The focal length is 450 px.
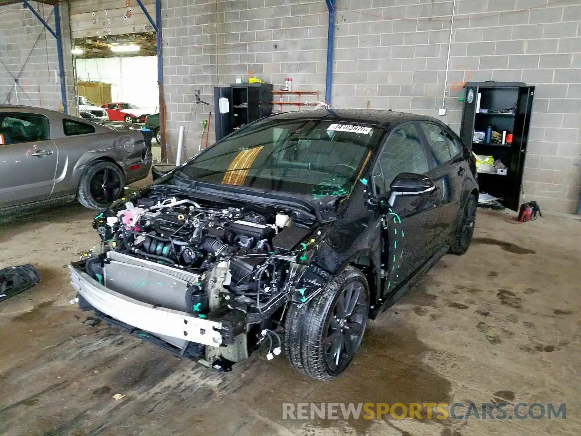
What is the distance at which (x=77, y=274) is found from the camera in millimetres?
2488

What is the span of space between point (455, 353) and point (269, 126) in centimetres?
204

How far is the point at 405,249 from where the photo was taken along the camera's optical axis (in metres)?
2.96

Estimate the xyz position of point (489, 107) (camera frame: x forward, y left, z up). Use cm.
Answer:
(677, -301, 168)

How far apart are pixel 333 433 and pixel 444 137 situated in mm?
2643

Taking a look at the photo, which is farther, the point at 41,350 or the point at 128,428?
the point at 41,350

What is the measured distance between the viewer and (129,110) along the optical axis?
61.8ft

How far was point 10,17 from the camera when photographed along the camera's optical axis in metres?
12.6

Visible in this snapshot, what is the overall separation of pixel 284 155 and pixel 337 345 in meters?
1.32

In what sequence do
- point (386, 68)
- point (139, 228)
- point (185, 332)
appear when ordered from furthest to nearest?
point (386, 68) > point (139, 228) > point (185, 332)

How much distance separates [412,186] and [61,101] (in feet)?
39.4

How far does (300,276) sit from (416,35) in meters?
6.11

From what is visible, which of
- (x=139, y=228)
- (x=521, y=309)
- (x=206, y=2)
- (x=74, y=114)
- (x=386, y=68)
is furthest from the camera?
(x=74, y=114)

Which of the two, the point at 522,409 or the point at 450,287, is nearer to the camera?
the point at 522,409

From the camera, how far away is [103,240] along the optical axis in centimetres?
272

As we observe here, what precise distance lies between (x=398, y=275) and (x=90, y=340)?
202 cm

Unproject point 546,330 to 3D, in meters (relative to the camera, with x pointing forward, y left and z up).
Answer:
(3.09, -1.77, -0.78)

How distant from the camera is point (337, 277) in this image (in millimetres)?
2299

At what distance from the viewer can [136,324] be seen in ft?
7.13

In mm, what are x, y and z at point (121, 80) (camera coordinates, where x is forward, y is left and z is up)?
(26922, 10143, 8287)

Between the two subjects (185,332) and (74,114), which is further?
(74,114)

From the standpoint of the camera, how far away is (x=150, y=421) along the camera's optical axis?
213 centimetres

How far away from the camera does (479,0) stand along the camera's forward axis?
256 inches
